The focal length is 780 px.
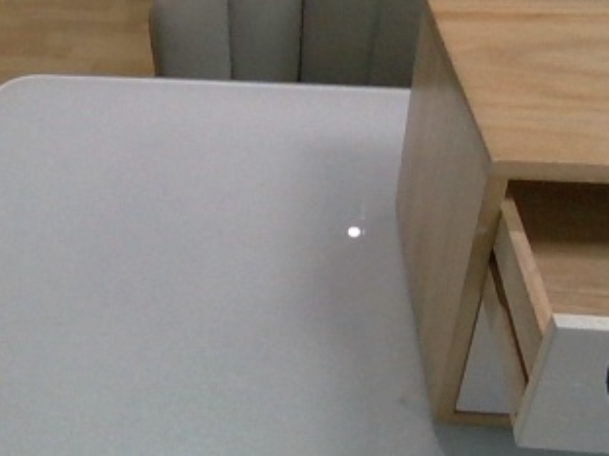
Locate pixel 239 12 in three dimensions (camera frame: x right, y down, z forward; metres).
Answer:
(-0.101, -0.332, 1.187)

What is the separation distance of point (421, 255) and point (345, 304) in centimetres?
8.4

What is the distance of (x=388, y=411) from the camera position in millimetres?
557

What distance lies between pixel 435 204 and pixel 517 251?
0.154 metres

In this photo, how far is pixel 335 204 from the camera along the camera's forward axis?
0.769m

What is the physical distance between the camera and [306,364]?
0.588 m

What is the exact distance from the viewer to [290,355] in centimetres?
59.5

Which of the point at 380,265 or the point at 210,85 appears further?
the point at 210,85

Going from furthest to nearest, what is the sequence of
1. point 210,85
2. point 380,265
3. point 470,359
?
1. point 210,85
2. point 380,265
3. point 470,359

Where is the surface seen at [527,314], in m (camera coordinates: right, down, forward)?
(0.102, 0.039, 0.376)

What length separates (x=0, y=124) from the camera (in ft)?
2.821

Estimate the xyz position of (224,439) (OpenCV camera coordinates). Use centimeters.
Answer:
(-5.5, 14.1, 52.7)

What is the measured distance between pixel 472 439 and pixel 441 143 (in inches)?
7.82

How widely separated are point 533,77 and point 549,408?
0.220m

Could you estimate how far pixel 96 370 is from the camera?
1.861 feet

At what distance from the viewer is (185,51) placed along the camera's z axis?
1134 mm

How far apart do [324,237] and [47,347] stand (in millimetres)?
266

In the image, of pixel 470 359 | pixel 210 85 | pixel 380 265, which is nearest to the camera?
pixel 470 359

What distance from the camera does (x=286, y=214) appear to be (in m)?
0.748

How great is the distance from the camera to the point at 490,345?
1.579 ft

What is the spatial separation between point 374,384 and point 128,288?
21.8 centimetres

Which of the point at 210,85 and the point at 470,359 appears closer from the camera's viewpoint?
the point at 470,359
